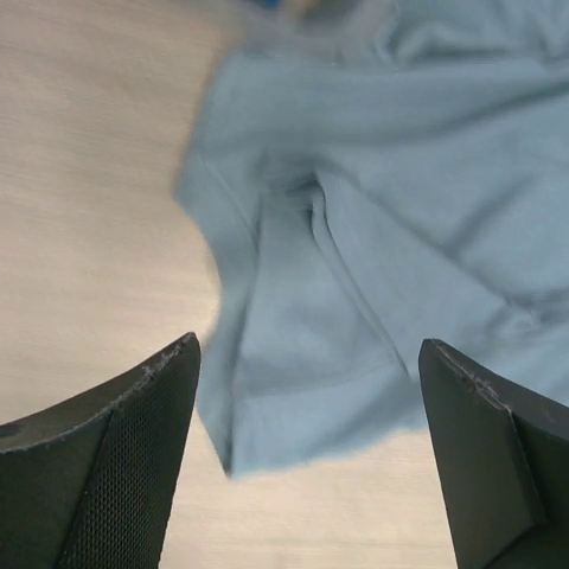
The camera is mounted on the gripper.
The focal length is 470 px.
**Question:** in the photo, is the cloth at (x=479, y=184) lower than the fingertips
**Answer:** No.

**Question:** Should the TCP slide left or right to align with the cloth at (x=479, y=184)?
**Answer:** Going by the photo, right.

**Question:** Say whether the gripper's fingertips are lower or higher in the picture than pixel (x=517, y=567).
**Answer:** In the picture, the gripper's fingertips appear higher than pixel (x=517, y=567).

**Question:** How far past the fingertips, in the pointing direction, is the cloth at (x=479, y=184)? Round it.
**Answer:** Roughly 19 cm ahead of the tips.

